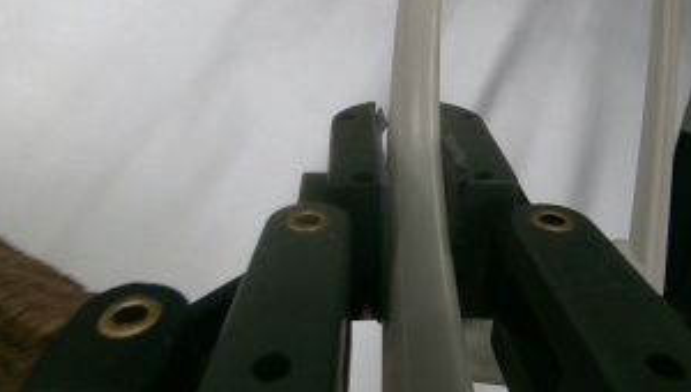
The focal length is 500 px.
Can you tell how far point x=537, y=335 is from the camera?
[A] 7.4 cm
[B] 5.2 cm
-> A
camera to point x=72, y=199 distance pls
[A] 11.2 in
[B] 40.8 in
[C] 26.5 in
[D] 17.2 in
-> A
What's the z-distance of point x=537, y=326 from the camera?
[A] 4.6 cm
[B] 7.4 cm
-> B
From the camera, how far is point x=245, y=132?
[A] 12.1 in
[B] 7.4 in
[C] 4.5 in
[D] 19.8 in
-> A
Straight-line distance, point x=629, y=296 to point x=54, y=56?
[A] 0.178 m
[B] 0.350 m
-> B
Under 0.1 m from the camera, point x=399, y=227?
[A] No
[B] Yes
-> B
